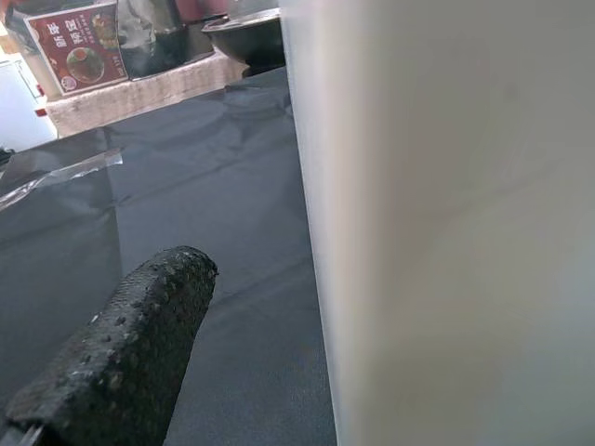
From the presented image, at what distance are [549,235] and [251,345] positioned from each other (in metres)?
0.159

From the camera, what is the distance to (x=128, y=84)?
1050mm

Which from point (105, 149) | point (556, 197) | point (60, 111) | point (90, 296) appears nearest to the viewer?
point (556, 197)

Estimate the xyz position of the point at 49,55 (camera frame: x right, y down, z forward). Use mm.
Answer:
(-651, -428, 975)

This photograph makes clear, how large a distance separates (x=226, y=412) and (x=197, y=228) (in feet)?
0.535

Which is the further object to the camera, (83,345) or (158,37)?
(158,37)

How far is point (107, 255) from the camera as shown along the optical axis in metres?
0.290

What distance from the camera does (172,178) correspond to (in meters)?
0.390

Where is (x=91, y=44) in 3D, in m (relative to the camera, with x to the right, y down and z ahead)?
(-0.557, -0.469, 1.001)

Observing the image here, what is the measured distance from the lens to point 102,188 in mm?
407

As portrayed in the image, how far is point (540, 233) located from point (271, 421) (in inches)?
5.36

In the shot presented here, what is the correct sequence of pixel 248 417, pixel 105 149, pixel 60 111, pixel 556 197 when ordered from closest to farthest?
pixel 556 197
pixel 248 417
pixel 105 149
pixel 60 111

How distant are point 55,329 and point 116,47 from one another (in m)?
1.019

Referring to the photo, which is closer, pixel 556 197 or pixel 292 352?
pixel 556 197

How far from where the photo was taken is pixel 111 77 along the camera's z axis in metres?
1.049

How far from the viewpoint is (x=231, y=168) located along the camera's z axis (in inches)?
15.06

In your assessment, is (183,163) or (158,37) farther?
(158,37)

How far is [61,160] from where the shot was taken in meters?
0.525

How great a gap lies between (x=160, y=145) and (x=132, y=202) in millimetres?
148

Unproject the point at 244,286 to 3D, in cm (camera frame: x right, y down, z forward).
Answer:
(-3.4, 4.0, 23.0)

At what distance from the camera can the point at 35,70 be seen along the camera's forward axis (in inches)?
38.64

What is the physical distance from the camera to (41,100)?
1.011 m

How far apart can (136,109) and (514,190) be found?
117.7 cm
